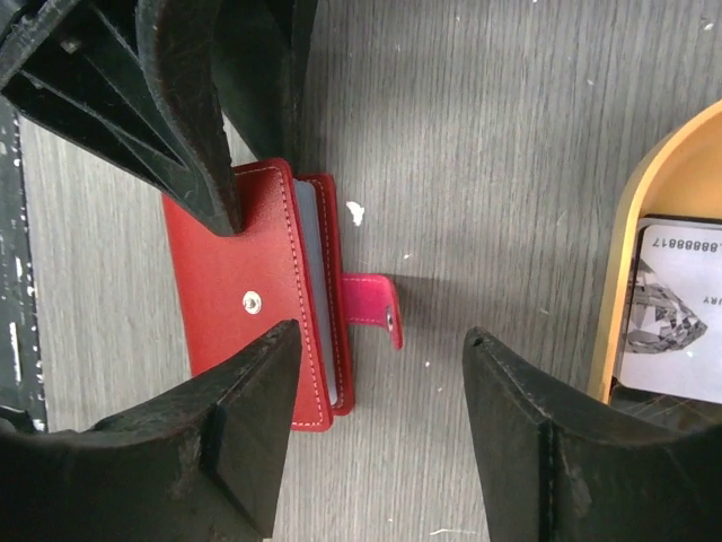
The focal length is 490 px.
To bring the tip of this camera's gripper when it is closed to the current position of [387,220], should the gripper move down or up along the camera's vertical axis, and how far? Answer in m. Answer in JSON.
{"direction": "up", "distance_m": 0.040}

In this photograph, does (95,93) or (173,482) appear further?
(95,93)

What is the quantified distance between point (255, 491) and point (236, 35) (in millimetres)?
134

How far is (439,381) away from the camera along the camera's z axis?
7.77 inches

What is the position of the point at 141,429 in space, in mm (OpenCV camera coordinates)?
(-32, 23, 73)

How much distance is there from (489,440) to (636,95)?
0.397ft

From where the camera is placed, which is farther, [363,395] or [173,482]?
[363,395]

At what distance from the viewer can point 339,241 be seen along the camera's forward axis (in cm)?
20.1

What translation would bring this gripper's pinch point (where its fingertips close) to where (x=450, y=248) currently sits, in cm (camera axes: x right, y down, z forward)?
(2.9, -2.8, 3.6)

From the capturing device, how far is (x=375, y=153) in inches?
7.49

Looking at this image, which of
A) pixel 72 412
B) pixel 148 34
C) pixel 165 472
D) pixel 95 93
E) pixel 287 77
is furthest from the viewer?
pixel 72 412

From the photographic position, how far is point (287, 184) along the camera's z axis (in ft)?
0.576

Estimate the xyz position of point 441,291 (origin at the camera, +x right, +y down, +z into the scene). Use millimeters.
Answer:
(32, 8, 190)

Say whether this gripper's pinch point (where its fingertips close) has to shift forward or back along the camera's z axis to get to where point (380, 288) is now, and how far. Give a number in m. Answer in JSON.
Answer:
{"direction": "forward", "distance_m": 0.048}

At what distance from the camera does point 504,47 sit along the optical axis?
0.166 m

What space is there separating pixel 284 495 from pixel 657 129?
22.2 centimetres

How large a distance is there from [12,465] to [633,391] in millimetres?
169

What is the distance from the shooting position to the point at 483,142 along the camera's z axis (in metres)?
0.174

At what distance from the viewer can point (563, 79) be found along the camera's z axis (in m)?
0.160

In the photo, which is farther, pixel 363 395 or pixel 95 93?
pixel 363 395

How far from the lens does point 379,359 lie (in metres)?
0.206

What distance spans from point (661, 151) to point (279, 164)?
0.120 meters

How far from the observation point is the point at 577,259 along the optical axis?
16.8 cm

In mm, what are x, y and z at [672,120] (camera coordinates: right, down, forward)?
(100, -48, 150)

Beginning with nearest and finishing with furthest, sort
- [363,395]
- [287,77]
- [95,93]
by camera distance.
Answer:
[95,93] < [287,77] < [363,395]

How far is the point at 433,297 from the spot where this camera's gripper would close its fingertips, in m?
0.049

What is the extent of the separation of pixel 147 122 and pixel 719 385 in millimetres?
191
